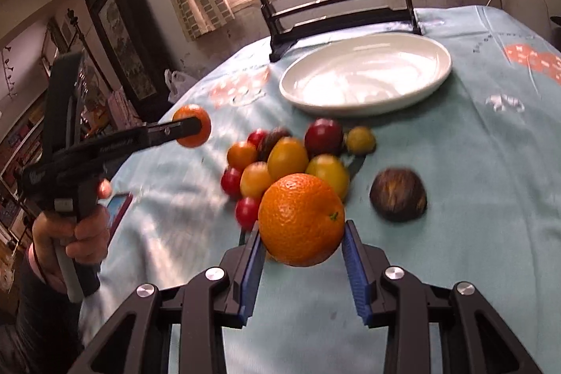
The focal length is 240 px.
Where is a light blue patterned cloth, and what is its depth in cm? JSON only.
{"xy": [512, 170], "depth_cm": 15.5}
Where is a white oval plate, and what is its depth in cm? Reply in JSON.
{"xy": [373, 74], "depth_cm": 34.2}
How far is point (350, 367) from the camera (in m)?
0.11
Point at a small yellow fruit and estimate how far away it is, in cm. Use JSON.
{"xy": [325, 167], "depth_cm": 19.8}
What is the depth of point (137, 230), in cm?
26.6
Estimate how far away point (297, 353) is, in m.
0.13
